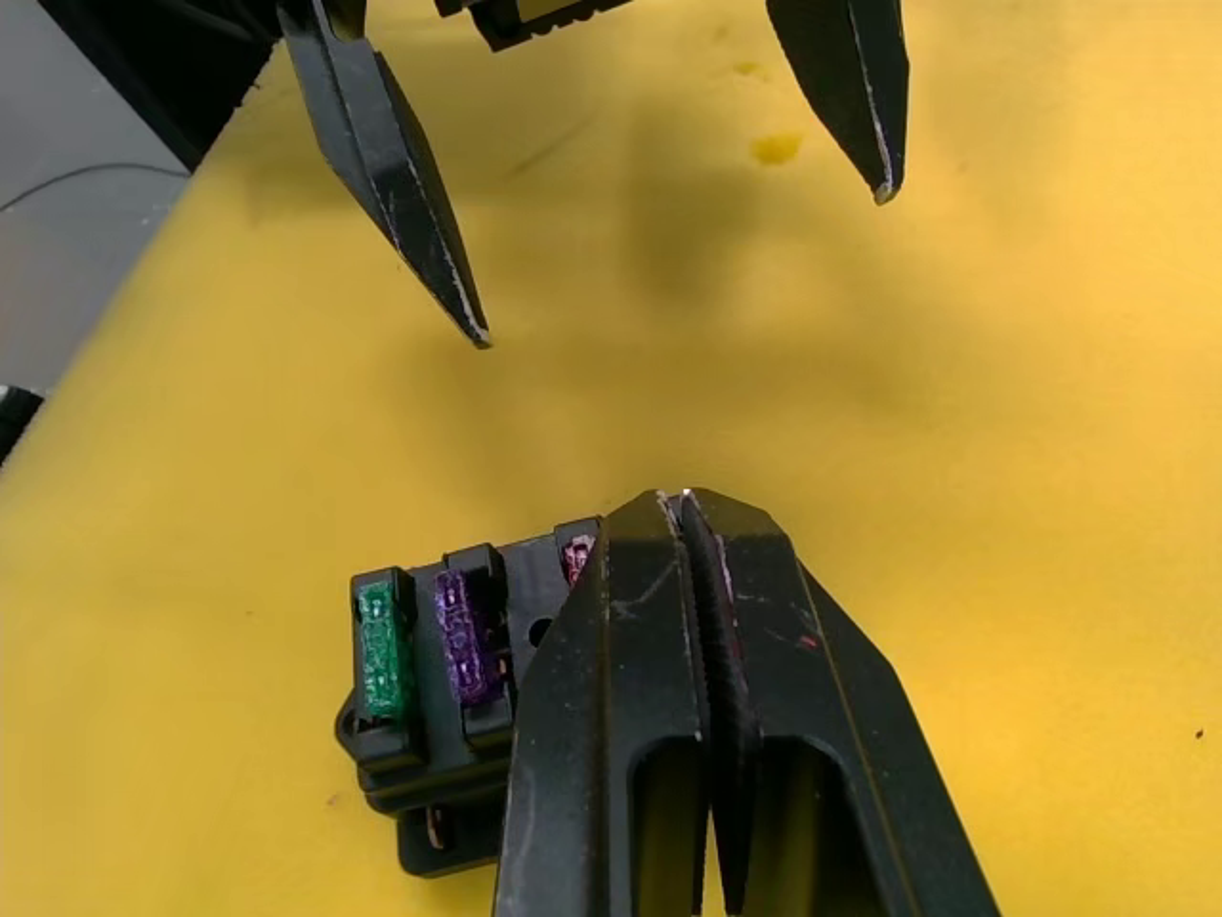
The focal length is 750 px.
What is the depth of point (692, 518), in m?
0.087
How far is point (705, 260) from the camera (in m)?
0.180
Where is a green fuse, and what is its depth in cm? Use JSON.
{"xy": [388, 673], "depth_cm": 11.5}
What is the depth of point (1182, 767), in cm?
11.4
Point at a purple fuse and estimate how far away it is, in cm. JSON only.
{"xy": [472, 669], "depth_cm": 11.1}
